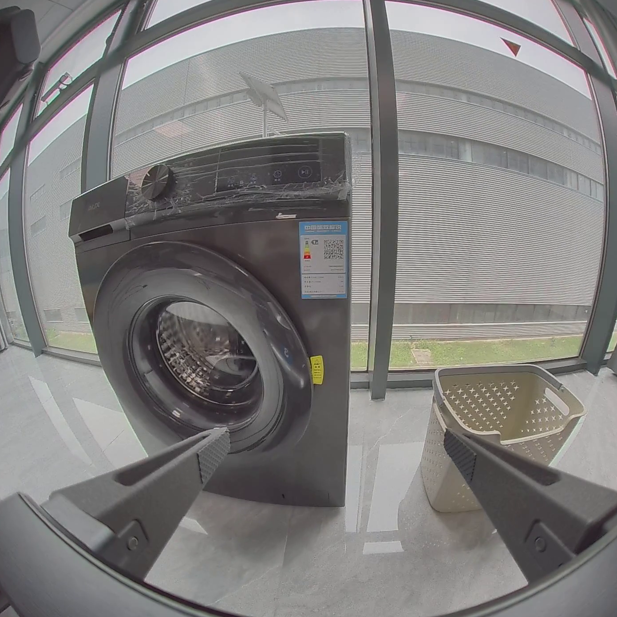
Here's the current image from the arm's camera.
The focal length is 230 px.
**For a 1.7 in opening, is the warning sticker at <322, 247> narrow enough? Yes or no?**
no

**What is the longest dimension of the warning sticker at <322, 247> (inches)? Reply in plain English.**
4.3 in or so.

**What's the straight distance from the basket at <521, 408> over to the warning sticker at <322, 247> (inches)? Reply in plain English.**
That's roughly 31.1 in.

**Tell me the distance from the camera to the machine. Answer in inches. Reply in plain English.**
I'd estimate 12.8 in.

